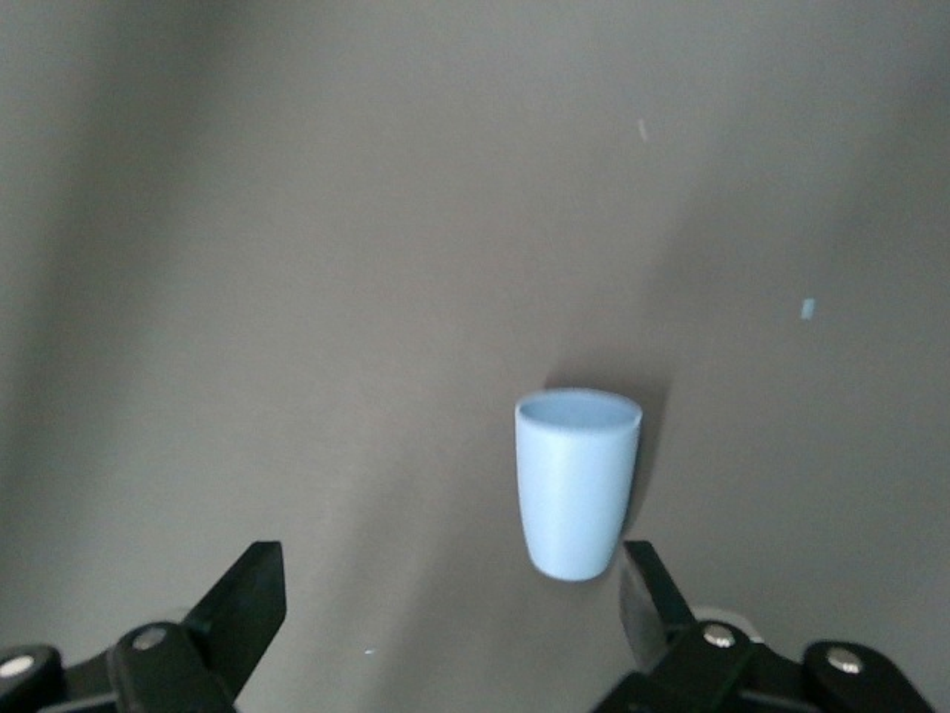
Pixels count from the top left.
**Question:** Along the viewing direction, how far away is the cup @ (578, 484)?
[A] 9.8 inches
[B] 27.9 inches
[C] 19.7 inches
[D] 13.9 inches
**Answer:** [D]

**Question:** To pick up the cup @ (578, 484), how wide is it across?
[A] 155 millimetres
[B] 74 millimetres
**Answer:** [B]

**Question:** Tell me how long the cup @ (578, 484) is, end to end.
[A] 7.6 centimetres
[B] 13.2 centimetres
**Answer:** [B]

